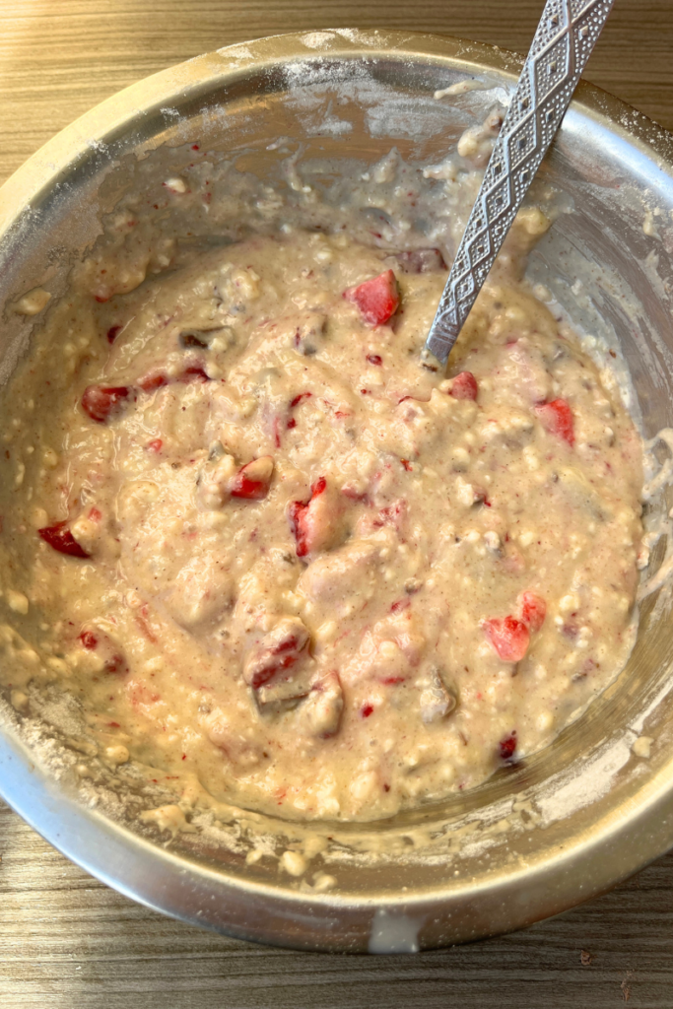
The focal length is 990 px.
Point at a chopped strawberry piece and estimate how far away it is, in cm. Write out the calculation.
Pixel: (304, 519)
Edge pixels: (298, 556), (319, 477)
Span in pixels = sqrt((319 - 298)^2 + (556 - 477)^2) = 82 px
Actual span ≈ 2.5 cm
Distance = focal length * actual span / span in pixels = 990 * 2.5 / 82 = 30.2 cm
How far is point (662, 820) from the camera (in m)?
0.249
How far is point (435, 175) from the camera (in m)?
0.330
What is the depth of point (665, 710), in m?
0.276
